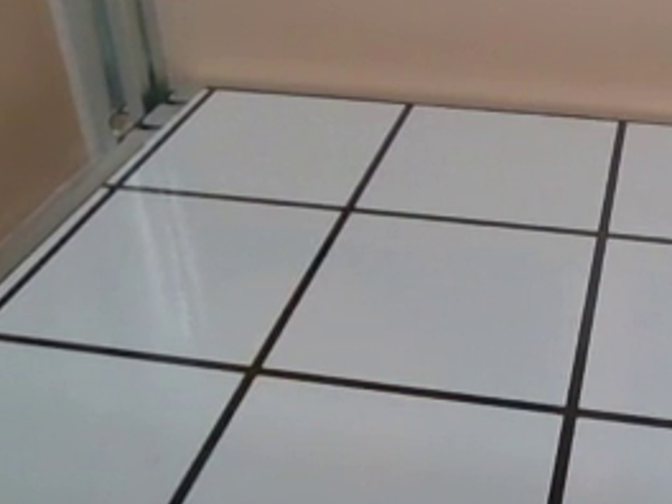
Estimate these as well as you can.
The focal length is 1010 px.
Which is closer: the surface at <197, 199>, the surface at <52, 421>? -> The surface at <52, 421>.
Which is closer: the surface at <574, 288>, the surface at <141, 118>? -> The surface at <574, 288>.
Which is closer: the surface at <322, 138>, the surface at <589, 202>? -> The surface at <589, 202>.
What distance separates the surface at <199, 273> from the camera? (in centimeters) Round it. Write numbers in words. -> Thirty-seven centimetres.
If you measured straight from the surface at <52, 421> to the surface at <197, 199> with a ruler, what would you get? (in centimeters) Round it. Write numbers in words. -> Thirteen centimetres.
